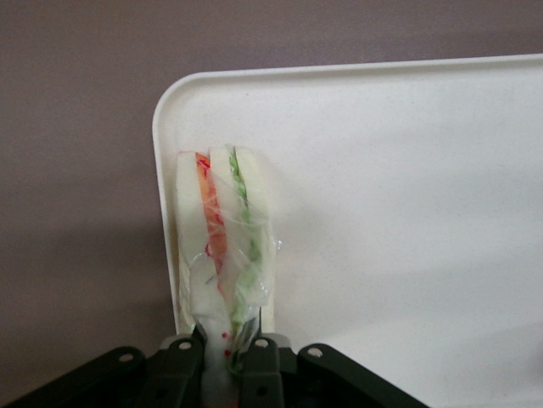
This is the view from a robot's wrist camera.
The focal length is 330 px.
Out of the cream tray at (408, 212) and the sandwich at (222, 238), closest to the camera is the sandwich.
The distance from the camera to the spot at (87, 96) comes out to 207 mm.
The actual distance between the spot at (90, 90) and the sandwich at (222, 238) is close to 142 mm.
